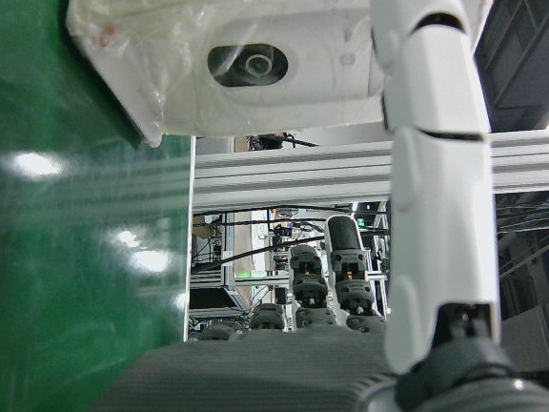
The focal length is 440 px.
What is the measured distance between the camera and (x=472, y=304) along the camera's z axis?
6.6 cm

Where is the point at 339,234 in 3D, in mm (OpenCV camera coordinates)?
(39, 17, 265)

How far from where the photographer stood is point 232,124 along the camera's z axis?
22.2 centimetres

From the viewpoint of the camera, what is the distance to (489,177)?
0.230 feet

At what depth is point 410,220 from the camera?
0.232 feet

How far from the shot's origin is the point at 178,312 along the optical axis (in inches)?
11.34

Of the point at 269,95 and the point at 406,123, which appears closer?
the point at 406,123

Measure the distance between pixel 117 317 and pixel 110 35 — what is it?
4.33 inches

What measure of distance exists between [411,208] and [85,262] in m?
0.123

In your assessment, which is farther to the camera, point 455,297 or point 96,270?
point 96,270

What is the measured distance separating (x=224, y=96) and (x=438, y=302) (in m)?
0.156

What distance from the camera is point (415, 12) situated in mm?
78

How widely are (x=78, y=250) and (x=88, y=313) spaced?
0.075 ft

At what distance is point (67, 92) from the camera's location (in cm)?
14.9

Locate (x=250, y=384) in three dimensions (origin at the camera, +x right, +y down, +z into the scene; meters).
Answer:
(-0.004, 0.032, 0.078)

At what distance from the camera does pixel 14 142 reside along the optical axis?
0.381 feet

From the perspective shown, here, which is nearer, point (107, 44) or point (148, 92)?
point (107, 44)
